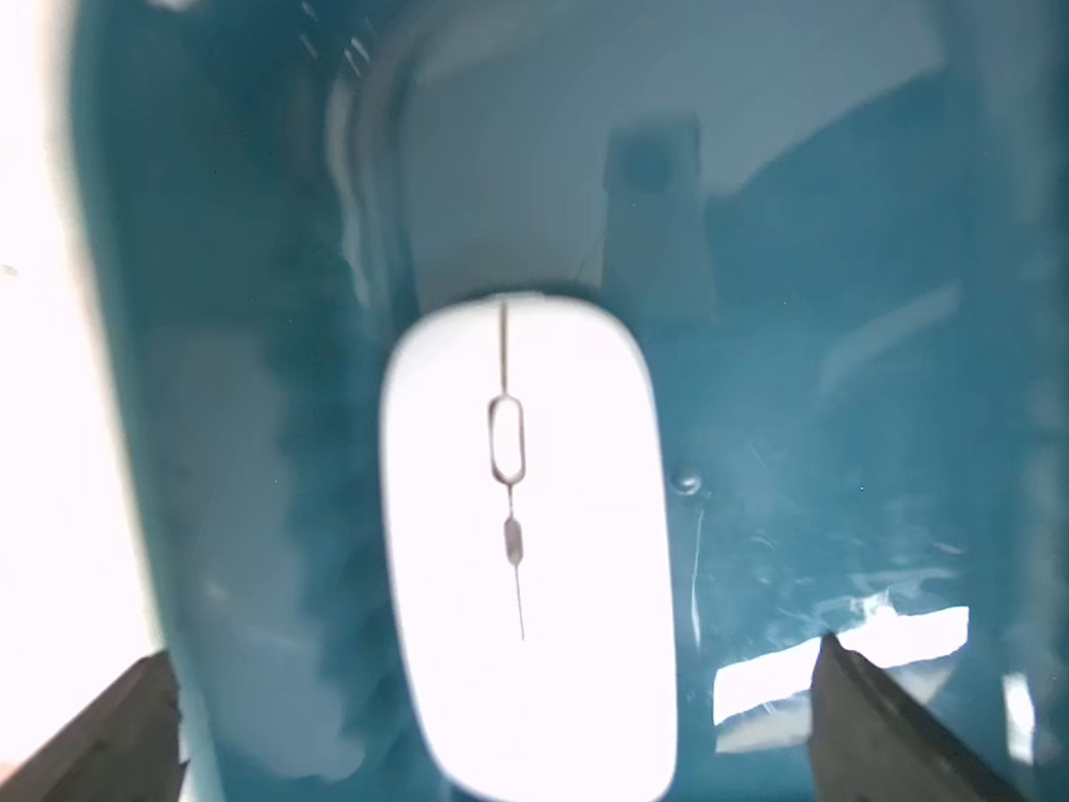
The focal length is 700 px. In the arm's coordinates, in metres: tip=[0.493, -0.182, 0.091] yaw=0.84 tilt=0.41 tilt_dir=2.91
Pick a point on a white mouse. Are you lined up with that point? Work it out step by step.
White mouse: pixel (530, 558)
Where the gripper would land: (544, 545)
Offset right in the picture ~ -0.003 m
Offset up in the picture ~ -0.003 m
Picture right, in the arm's axes = (cos(yaw), sin(yaw)) = (cos(0.84), sin(0.84)) = (0.667, 0.745)
Picture up, in the arm's axes = (-sin(yaw), cos(yaw)) = (-0.745, 0.667)
Move = offset right * picture right + offset up * picture up = -0.003 * (0.667, 0.745) + (-0.003) * (-0.745, 0.667) = (0.000, -0.004) m
Goal = tip + move = (0.493, -0.182) + (0.000, -0.004) = (0.493, -0.186) m
Length of the move = sqrt(0.000**2 + (-0.004)**2) = 0.004 m
Lined up (within 0.02 m)? 0.004 < 0.02, so yes
